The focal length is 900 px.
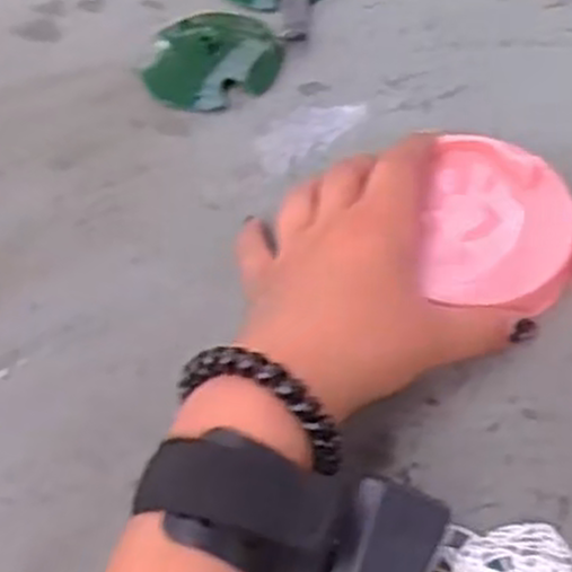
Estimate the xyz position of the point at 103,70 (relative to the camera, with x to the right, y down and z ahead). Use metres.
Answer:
(-0.099, -0.117, 0.487)

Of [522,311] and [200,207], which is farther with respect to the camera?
[200,207]

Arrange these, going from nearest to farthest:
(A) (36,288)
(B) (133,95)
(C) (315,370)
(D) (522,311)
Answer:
(C) (315,370)
(D) (522,311)
(A) (36,288)
(B) (133,95)

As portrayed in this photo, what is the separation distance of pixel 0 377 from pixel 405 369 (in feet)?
0.56

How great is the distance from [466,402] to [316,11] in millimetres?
255

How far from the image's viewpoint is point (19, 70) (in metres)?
0.49

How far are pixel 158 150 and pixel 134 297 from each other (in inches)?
3.32

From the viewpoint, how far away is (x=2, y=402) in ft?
1.24

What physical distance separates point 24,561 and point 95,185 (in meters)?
0.18

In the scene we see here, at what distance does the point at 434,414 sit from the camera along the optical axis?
0.36 meters

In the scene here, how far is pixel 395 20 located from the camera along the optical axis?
1.634 feet

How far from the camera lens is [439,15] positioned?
0.50 meters

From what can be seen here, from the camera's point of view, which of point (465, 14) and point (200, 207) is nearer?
point (200, 207)

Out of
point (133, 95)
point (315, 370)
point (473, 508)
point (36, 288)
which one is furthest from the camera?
point (133, 95)

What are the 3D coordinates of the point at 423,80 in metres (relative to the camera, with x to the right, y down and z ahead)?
(0.072, -0.108, 0.465)

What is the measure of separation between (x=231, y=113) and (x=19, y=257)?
125 millimetres

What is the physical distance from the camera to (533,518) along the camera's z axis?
1.076 feet

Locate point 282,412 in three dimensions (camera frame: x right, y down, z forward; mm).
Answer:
(-1, 39, 289)

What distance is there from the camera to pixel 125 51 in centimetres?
49.4

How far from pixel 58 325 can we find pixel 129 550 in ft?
0.47

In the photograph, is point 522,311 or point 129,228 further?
point 129,228

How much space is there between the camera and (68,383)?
0.38 metres

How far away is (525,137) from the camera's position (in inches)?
16.89
